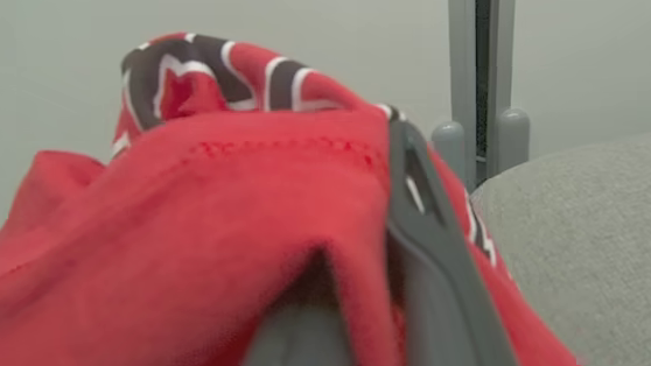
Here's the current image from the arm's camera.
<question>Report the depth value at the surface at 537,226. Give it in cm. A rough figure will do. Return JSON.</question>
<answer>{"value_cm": 34}</answer>
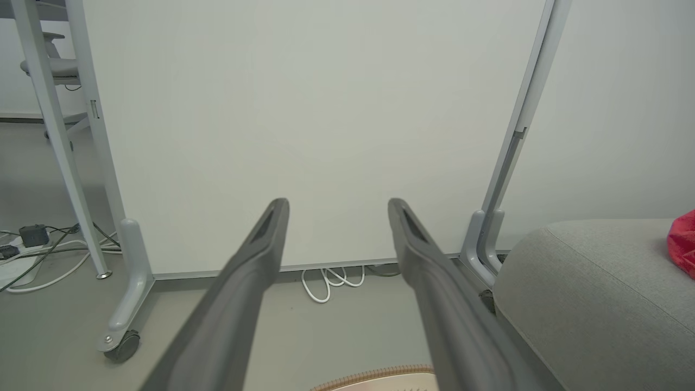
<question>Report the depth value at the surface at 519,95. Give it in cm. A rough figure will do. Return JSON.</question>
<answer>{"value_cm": 69}</answer>
